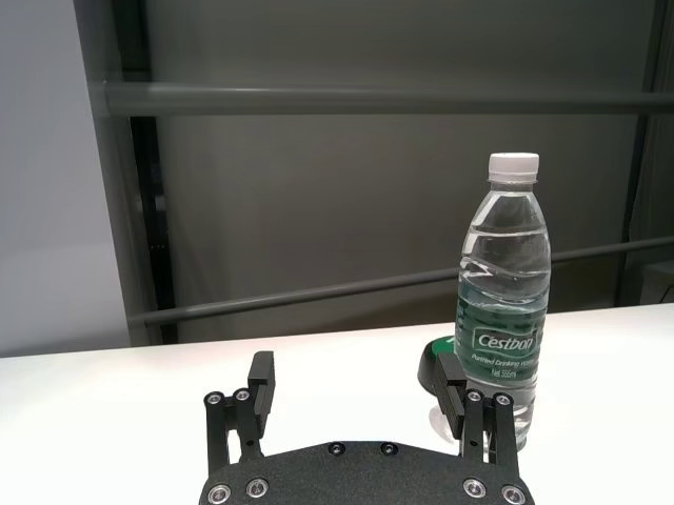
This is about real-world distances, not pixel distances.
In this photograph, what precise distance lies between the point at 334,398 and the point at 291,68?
0.683m

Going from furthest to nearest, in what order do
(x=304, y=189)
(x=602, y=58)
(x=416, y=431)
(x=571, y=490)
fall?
(x=602, y=58), (x=304, y=189), (x=416, y=431), (x=571, y=490)

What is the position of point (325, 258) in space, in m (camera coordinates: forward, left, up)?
(0.958, 0.018, -0.015)

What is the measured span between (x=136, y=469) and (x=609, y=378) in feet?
1.404

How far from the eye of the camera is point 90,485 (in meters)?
0.286

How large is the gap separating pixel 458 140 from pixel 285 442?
85.3cm

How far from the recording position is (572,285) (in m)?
1.279

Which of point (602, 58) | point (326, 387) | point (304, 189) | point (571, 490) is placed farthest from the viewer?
point (602, 58)

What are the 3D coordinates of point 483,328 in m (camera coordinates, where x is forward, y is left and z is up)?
(0.278, -0.102, -0.052)

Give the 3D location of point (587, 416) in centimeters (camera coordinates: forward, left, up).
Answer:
(34.7, -21.5, -14.0)

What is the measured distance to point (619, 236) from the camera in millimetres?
1246

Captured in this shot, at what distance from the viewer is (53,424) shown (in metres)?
0.350

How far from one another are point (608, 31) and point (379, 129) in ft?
2.227

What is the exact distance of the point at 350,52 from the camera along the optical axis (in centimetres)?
85.9

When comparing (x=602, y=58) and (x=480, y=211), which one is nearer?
(x=480, y=211)

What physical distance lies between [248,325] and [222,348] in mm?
489

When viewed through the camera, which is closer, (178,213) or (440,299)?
(178,213)

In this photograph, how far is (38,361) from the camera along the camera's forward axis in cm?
45.3

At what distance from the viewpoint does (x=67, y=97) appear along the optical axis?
42.8 centimetres

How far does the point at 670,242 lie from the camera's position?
1072 mm

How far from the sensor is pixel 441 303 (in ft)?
3.611

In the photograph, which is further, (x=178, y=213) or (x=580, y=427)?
(x=178, y=213)

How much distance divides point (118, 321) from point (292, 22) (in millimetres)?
646
